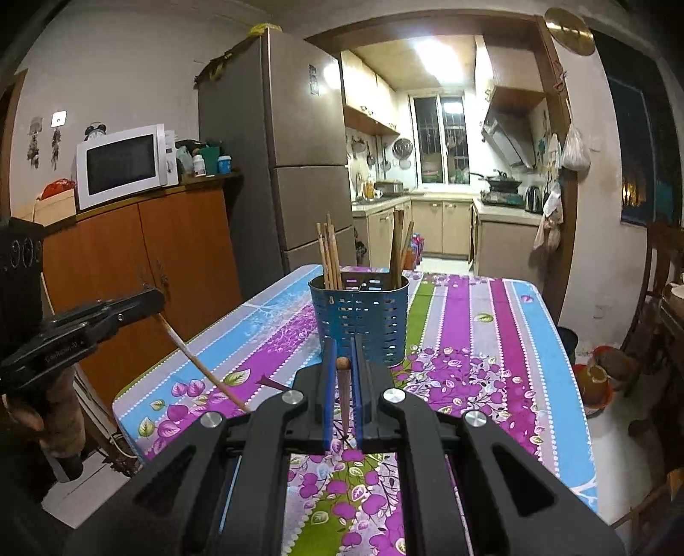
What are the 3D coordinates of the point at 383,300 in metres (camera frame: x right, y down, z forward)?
(0.056, 0.024, 0.363)

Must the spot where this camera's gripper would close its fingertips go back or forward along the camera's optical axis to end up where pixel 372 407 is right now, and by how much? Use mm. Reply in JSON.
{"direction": "back", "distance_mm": 53}

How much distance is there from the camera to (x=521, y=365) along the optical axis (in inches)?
14.08

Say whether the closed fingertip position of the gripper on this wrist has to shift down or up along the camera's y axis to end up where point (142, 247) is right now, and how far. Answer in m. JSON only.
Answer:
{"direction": "up", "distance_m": 0.160}

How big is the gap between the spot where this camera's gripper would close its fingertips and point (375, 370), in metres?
0.036

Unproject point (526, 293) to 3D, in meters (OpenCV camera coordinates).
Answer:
(0.494, 0.029, 0.582)

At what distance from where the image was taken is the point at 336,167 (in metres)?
1.279

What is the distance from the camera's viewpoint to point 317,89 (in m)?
1.037

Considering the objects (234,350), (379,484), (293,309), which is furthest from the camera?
(293,309)

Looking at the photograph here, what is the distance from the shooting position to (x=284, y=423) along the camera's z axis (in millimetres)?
69

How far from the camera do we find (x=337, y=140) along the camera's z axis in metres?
1.256

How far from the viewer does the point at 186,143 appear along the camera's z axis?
36.05 inches

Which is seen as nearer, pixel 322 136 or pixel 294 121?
pixel 294 121

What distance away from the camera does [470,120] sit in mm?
2744

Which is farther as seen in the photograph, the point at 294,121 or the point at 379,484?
the point at 294,121

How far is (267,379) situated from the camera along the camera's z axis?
0.410 metres

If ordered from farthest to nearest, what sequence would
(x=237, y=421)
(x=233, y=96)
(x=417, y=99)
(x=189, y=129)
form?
1. (x=417, y=99)
2. (x=189, y=129)
3. (x=233, y=96)
4. (x=237, y=421)

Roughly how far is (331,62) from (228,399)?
5.188 feet

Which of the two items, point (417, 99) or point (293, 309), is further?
point (417, 99)

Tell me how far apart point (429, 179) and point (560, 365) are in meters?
3.559

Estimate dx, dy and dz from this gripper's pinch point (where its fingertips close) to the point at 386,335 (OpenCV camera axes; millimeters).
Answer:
(64, 44, 260)

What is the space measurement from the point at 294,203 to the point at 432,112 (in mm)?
3127

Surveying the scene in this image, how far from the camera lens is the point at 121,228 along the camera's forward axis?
635 millimetres

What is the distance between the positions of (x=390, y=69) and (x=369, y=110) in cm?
79.4

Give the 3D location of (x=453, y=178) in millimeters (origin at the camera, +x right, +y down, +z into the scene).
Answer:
(1546, -1456, 3252)

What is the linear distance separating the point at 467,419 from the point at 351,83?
8.244 ft

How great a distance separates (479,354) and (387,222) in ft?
6.537
